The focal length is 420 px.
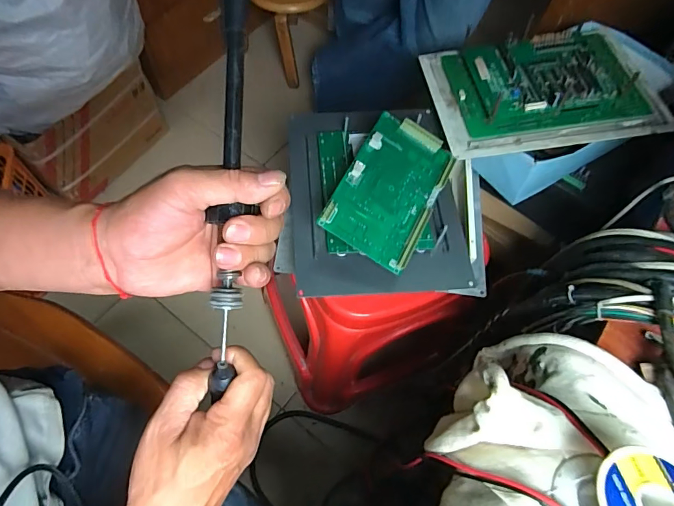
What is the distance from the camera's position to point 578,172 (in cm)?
69.9

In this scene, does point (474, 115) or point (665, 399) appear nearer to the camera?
point (665, 399)

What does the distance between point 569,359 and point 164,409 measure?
1.108 feet

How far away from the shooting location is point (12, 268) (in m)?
0.271

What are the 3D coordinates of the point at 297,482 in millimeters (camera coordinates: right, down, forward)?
(-84, 477, 876)

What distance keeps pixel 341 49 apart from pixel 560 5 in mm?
537

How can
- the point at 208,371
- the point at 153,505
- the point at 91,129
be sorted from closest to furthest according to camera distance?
the point at 153,505
the point at 208,371
the point at 91,129

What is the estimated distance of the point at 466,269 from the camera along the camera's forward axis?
1.820 ft

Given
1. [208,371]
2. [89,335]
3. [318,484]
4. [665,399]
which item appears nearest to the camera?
[208,371]

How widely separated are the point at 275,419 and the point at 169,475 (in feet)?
2.339

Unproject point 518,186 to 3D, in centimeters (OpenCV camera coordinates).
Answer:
(25.8, -9.4, 62.4)

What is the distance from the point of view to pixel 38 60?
73.5 cm

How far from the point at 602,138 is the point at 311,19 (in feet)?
4.246

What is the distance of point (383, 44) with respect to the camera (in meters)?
0.930

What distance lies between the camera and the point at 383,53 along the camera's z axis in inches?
37.45

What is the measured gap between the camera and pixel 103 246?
0.257m

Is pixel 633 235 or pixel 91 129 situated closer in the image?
pixel 633 235

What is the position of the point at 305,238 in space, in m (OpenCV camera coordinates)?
(-0.043, -0.020, 0.571)

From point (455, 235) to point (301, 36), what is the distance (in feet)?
4.206

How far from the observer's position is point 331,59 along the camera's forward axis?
117.5 centimetres

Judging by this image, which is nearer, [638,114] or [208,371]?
[208,371]

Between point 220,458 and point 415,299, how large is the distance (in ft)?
1.274

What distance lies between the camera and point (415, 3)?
2.876 feet
